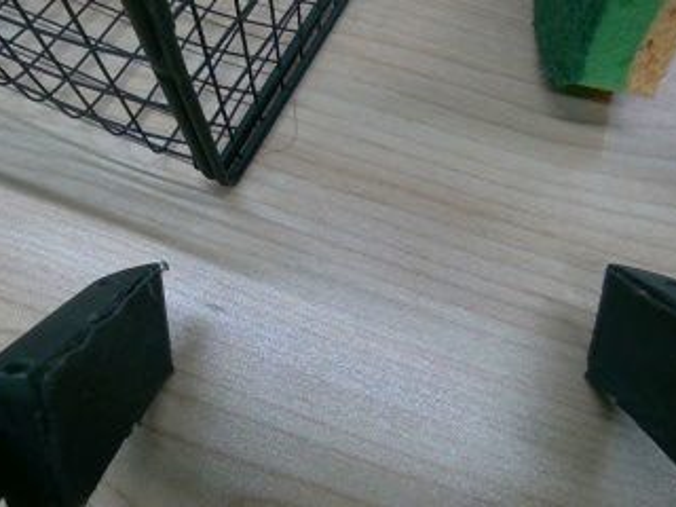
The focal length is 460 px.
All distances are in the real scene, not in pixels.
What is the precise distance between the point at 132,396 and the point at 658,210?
12.5 cm

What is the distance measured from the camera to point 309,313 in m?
0.103

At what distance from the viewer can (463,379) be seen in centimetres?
9.7

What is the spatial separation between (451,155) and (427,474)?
7.7 centimetres

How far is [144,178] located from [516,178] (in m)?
0.096

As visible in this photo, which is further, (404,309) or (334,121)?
(334,121)

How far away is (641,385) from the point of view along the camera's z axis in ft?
0.241

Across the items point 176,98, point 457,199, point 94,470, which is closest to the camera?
point 94,470

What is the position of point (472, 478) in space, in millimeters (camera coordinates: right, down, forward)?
(26, 44, 89)

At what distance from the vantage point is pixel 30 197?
117mm

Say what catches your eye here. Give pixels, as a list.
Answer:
- black wire basket [210,117]

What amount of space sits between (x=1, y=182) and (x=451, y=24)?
13.7 cm

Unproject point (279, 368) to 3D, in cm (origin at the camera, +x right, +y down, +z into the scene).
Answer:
(-1.2, 2.5, 9.8)

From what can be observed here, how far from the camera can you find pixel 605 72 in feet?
0.377

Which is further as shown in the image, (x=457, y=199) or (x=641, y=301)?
(x=457, y=199)

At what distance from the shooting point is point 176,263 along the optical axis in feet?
0.357

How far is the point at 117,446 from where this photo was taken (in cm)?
6.9

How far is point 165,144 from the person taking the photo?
12.1 cm
